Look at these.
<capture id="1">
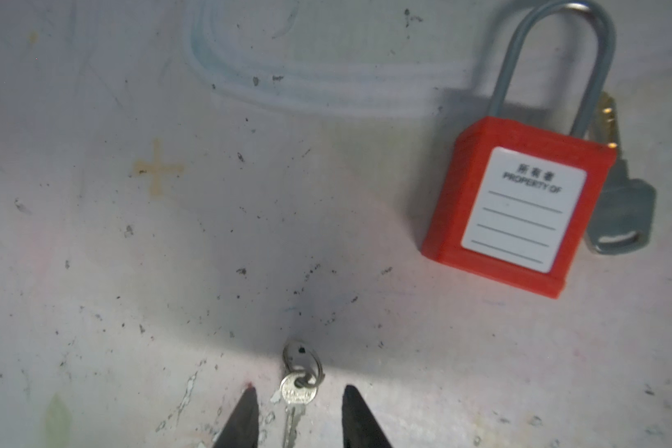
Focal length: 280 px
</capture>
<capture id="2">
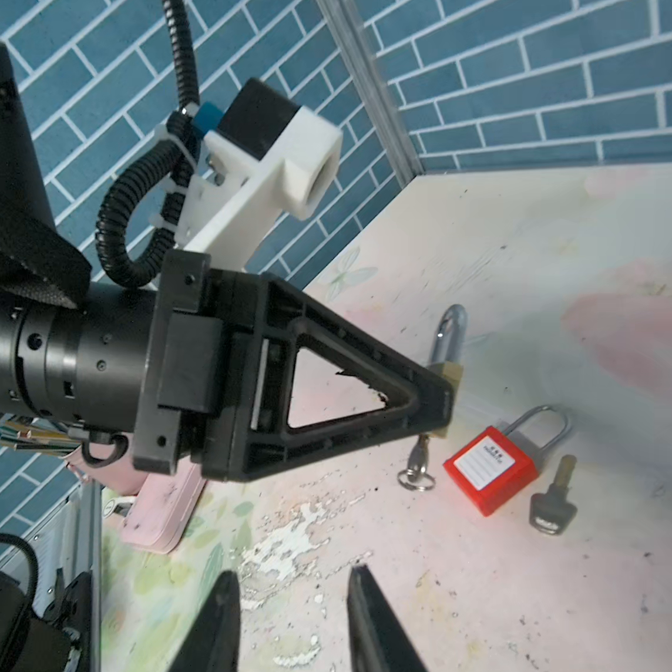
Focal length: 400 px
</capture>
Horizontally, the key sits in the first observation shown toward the right.
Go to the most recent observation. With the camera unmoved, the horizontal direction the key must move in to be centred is left.
